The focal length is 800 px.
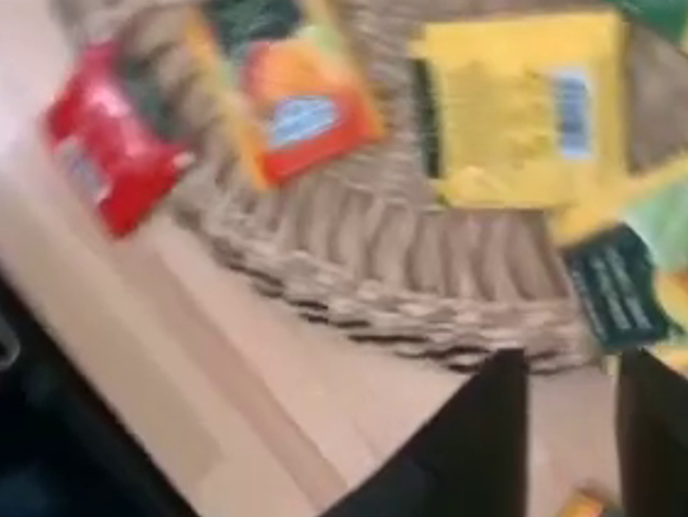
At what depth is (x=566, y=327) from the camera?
11.10 inches

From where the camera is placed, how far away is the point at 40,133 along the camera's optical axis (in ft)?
1.34

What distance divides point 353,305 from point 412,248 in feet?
0.12

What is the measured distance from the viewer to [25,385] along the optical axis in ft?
1.47

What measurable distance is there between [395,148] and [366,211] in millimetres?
30

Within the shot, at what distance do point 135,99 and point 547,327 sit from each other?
0.659ft

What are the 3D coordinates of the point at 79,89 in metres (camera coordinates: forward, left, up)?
(0.376, 0.112, 0.074)

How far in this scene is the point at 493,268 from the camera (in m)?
0.29

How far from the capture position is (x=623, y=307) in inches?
10.29

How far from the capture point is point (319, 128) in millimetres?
313

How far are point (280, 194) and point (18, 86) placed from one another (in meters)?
0.15

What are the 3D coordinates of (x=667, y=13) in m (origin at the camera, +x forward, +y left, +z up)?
(0.233, -0.100, 0.076)

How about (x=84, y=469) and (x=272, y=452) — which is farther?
(x=84, y=469)

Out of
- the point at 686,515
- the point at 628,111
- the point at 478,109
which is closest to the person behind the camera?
the point at 686,515

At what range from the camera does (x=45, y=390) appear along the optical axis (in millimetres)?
446

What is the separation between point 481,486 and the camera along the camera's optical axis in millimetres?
67

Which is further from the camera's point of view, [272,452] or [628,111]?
[272,452]

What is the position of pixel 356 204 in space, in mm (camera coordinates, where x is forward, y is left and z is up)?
(321, -6, 21)

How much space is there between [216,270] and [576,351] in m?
0.17

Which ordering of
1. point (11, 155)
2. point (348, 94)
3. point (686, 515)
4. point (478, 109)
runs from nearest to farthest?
point (686, 515) < point (478, 109) < point (348, 94) < point (11, 155)

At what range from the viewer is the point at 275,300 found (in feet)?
1.17

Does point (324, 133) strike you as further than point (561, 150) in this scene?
Yes

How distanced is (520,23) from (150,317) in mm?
232
